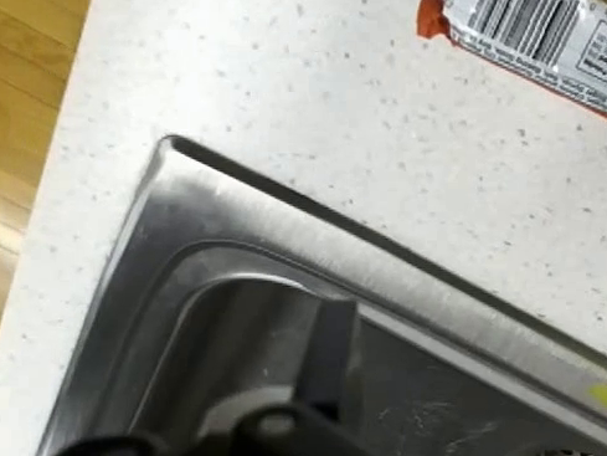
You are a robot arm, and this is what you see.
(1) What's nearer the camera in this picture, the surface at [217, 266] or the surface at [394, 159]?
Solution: surface at [394, 159]
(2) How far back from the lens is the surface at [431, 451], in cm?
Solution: 64
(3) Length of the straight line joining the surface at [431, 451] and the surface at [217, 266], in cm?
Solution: 29
